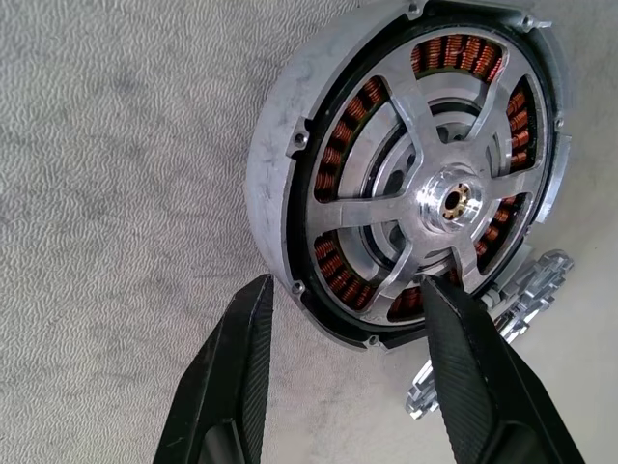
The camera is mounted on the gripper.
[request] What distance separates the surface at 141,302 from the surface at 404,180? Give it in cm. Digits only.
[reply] 8.8
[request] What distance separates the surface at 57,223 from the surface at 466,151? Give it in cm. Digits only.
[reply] 11.3
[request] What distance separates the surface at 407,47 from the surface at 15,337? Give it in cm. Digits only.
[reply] 13.1
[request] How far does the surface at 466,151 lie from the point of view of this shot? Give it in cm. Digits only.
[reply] 10.5
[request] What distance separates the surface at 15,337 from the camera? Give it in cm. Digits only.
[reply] 10.7
